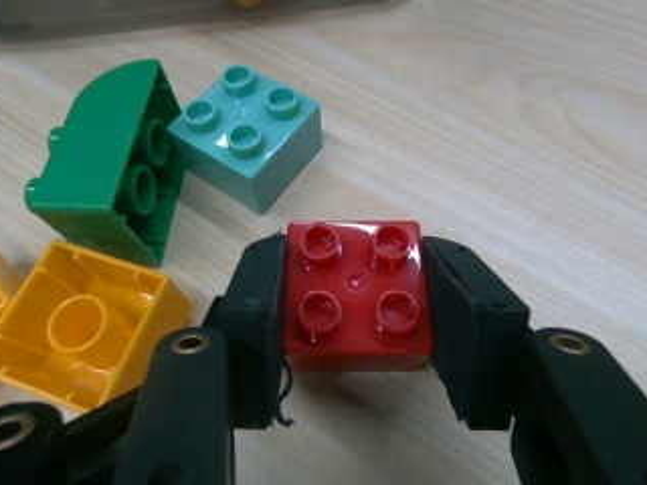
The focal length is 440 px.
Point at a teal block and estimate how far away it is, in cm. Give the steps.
Location: (243, 132)
Edges: (204, 93), (296, 172)
Size in pixels = sqrt((296 - 204)^2 + (172 - 93)^2) = 121 px
Actual size: about 3.5 cm
Distance = focal length * actual size / size in pixels = 440 * 3.5 / 121 = 12.7 cm
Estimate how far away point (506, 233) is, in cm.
12.4
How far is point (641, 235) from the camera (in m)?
0.12
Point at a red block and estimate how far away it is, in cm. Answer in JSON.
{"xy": [356, 310], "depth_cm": 8.6}
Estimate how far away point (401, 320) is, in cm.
8.6
